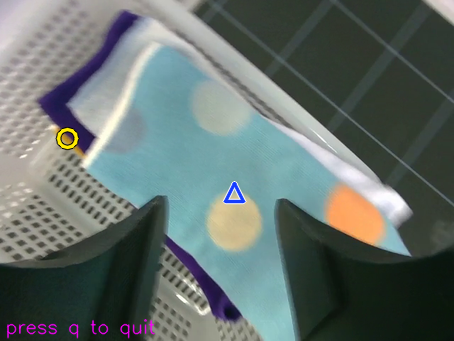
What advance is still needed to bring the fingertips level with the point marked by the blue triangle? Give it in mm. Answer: 44 mm
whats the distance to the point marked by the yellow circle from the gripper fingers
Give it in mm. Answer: 221 mm
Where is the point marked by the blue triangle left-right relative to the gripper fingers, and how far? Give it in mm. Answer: right 9 mm
